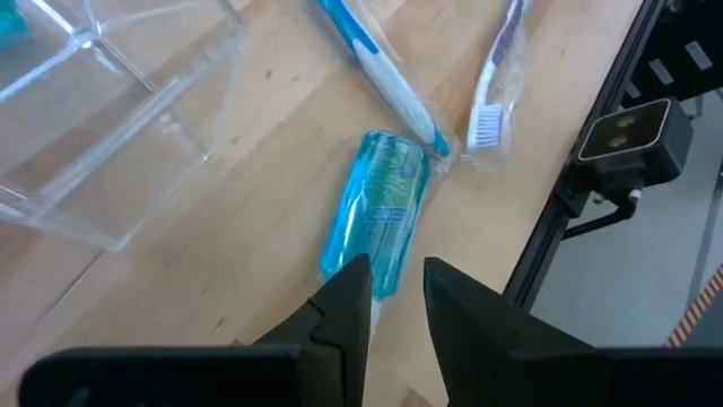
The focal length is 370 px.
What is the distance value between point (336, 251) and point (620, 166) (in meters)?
0.170

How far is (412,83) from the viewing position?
0.193 metres

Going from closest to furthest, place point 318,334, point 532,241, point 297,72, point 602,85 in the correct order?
point 318,334 < point 297,72 < point 532,241 < point 602,85

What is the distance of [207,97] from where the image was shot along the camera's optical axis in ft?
0.479

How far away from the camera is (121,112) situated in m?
0.132

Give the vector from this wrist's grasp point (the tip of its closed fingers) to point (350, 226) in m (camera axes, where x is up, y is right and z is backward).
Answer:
(0.011, -0.016, -0.036)

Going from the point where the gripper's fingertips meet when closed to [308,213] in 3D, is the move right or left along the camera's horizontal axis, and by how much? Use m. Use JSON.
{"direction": "left", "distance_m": 0.034}

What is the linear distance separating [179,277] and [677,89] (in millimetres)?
712

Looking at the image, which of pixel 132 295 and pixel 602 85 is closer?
pixel 132 295

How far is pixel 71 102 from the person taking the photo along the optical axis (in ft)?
0.412

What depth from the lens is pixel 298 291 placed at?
0.148 metres

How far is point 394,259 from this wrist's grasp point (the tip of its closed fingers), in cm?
3.8

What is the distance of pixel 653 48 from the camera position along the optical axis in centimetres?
52.1

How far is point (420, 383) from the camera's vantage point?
164 mm

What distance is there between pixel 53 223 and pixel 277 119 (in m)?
0.086

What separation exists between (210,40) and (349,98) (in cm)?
6.4

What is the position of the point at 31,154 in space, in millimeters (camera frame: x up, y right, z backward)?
(17, -109, -118)

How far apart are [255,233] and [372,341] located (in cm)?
6.8

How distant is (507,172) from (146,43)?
187mm

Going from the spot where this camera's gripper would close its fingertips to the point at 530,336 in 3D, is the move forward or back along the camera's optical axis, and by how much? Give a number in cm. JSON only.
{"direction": "back", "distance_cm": 4.8}

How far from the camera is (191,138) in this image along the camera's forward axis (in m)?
0.141

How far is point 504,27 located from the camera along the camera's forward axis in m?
0.226

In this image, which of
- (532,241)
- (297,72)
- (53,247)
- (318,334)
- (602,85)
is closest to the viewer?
(318,334)

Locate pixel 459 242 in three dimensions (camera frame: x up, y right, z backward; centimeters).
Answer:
(-1.8, 4.8, -18.7)

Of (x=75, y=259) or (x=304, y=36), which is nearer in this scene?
(x=75, y=259)

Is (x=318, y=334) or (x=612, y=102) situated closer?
(x=318, y=334)

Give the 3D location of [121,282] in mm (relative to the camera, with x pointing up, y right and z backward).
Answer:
(-25, -82, -123)
